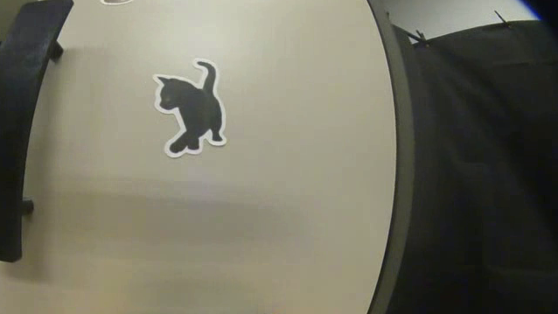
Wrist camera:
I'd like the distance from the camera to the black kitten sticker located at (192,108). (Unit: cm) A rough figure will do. 14 cm, roughly.
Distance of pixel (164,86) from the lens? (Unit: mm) Pixel (164,86) sits about 135 mm away.
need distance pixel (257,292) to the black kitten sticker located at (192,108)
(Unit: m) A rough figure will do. I'd say 0.12 m.
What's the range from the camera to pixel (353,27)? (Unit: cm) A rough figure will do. Roughly 19 cm.
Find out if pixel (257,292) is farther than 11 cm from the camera yes
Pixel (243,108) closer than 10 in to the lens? yes
